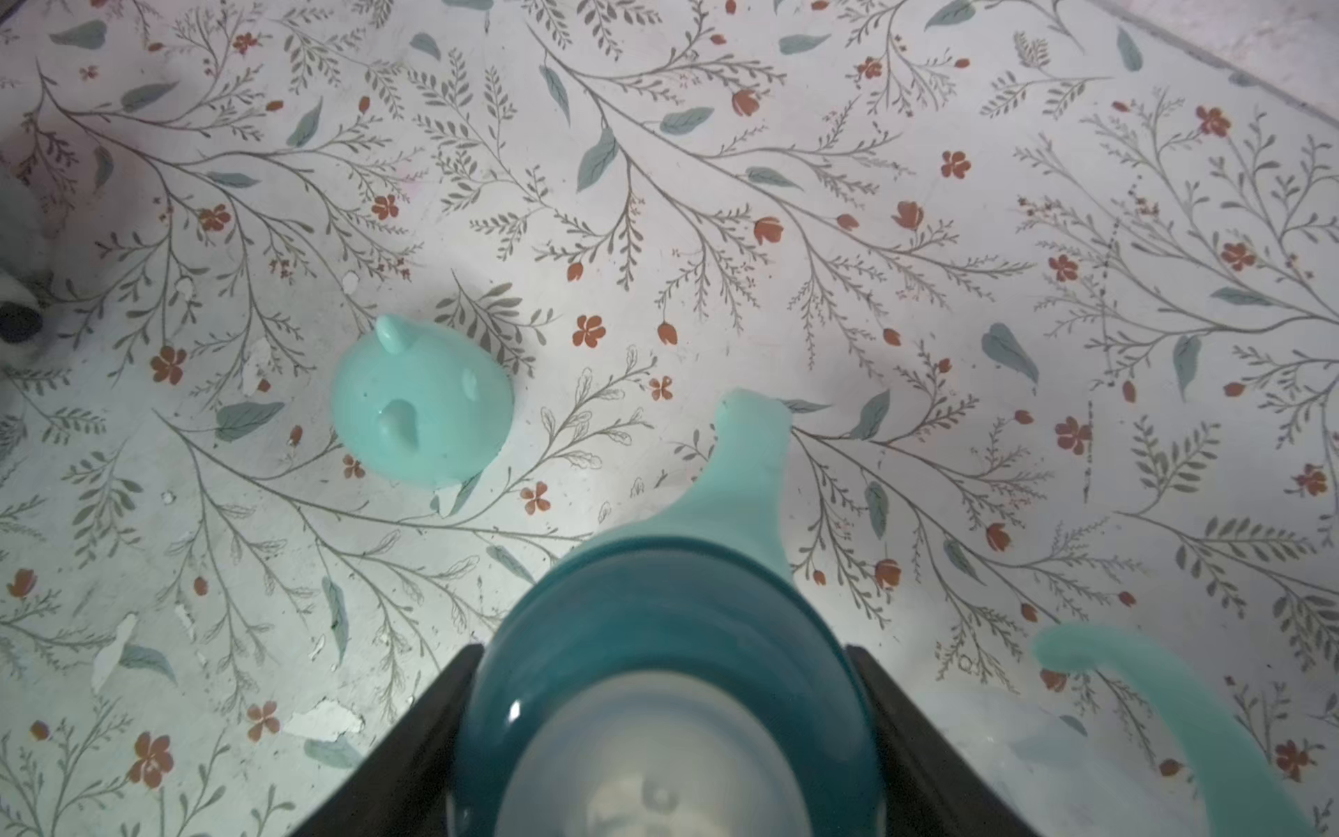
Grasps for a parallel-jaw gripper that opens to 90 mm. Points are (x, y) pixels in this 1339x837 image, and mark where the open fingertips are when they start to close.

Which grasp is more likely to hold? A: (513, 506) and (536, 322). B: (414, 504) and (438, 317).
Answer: B

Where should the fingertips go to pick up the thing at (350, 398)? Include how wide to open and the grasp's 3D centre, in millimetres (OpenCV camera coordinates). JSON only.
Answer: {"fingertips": [[377, 504], [478, 315]], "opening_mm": 87, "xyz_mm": [-103, -2, 205]}

